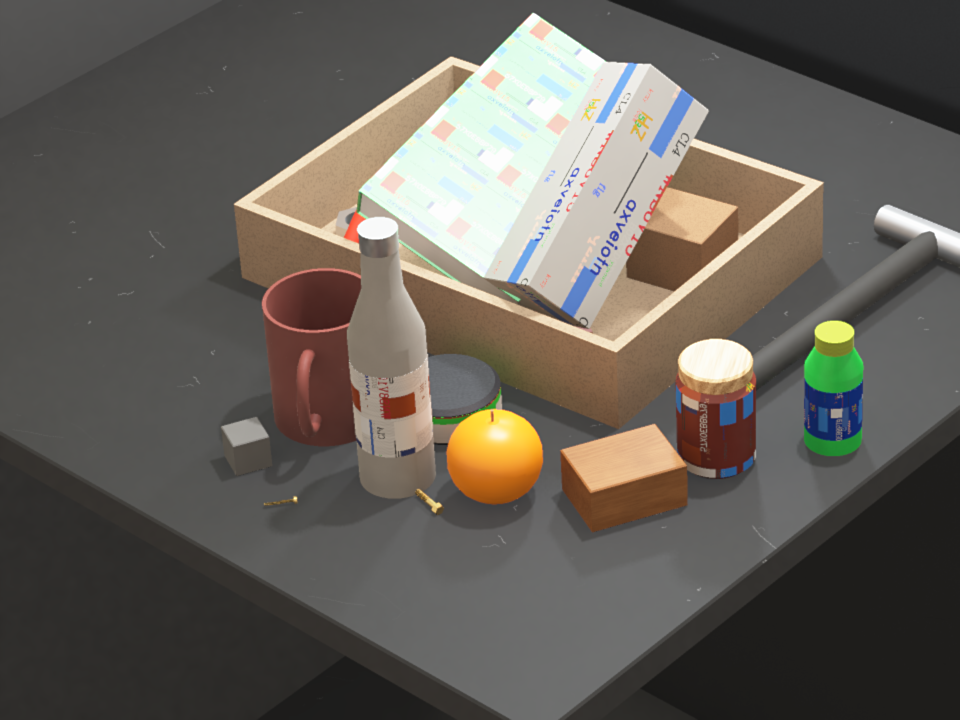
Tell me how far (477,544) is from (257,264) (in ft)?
1.372

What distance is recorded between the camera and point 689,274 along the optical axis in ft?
8.783

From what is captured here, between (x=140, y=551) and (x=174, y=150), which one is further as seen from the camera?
(x=140, y=551)

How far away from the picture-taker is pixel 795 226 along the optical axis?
8.782 feet

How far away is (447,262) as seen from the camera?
2626mm

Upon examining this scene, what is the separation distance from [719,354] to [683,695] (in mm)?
1214

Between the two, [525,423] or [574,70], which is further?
[574,70]

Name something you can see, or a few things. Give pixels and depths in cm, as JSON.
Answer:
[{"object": "bottle", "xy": [833, 392], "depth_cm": 246.6}, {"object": "jar", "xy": [716, 409], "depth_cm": 243.9}]

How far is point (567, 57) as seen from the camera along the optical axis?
8.929 ft

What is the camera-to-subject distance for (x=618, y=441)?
2.464 meters

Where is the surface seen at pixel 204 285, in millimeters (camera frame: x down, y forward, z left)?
(-64, 2748, 237)

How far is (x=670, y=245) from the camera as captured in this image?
267.2 centimetres

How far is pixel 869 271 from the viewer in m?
2.670

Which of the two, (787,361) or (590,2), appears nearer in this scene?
(787,361)

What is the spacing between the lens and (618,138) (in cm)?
256.1

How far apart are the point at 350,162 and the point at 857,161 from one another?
455mm

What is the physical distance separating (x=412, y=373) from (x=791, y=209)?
414mm

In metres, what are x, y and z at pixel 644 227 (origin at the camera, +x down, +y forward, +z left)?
(-0.107, 2.584, -0.133)
